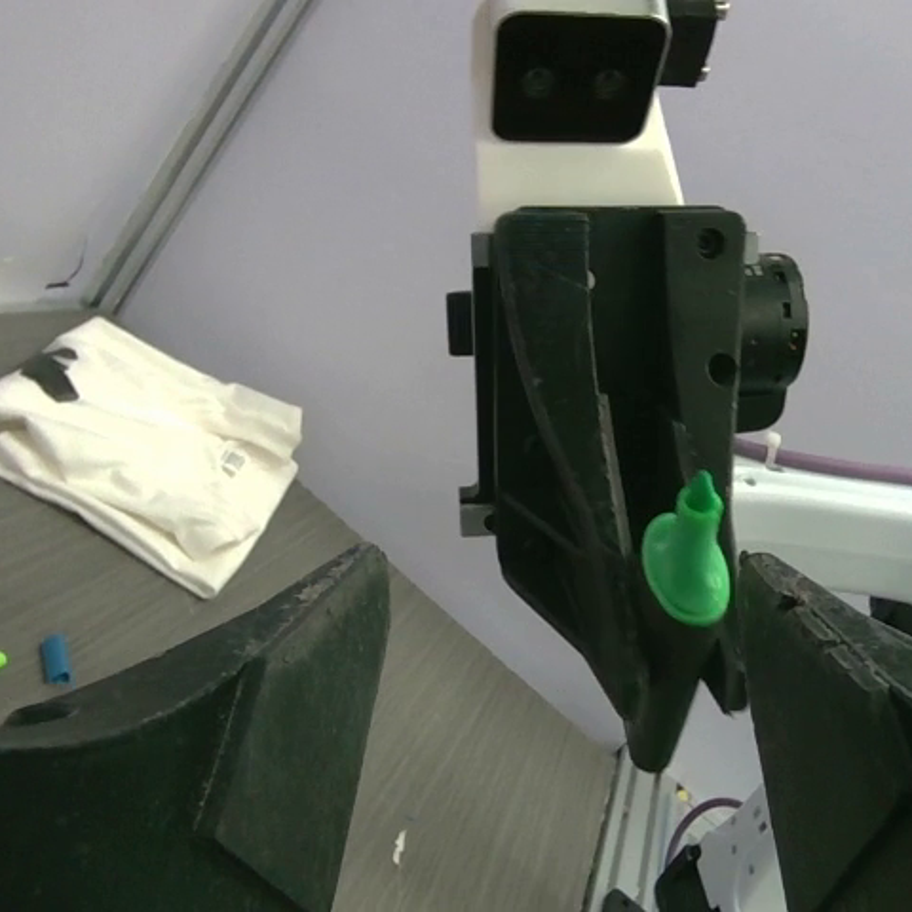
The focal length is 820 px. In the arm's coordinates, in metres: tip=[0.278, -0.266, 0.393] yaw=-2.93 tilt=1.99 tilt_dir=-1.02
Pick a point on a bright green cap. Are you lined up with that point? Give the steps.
Bright green cap: pixel (683, 559)
Where the gripper would land if lowered straight down: below the picture
Gap right in the picture ≈ 0.022 m
Gap up in the picture ≈ 0.012 m
Picture right, in the arm's axes = (cos(yaw), sin(yaw)) = (cos(-2.93), sin(-2.93)) = (-0.978, -0.210)
Picture up, in the arm's axes = (-sin(yaw), cos(yaw)) = (0.210, -0.978)
Move = gap right · picture right + gap up · picture up = 0.022 · (-0.978, -0.210) + 0.012 · (0.210, -0.978) = (-0.019, -0.016) m
New position = tip + move = (0.278, -0.266) + (-0.019, -0.016) = (0.259, -0.282) m
Distance to move = √((-0.019)² + (-0.016)²) = 0.025 m
Lined up (within 0.02 m)? 0.025 ≥ 0.02, so no
